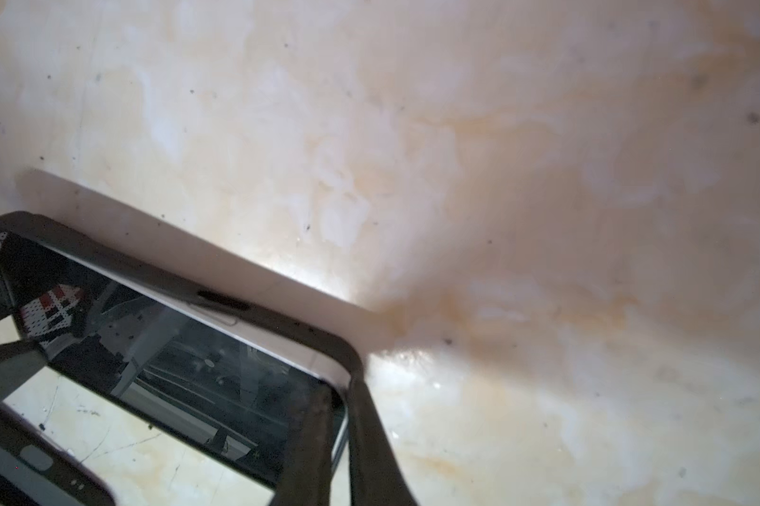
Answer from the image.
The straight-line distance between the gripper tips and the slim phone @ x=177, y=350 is 71 mm.
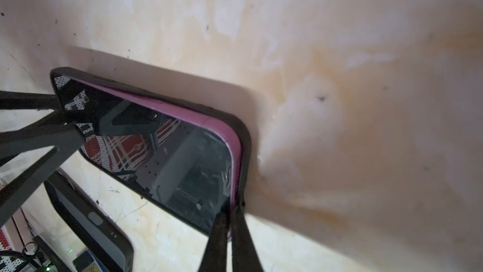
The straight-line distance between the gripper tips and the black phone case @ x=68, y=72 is 132 mm.
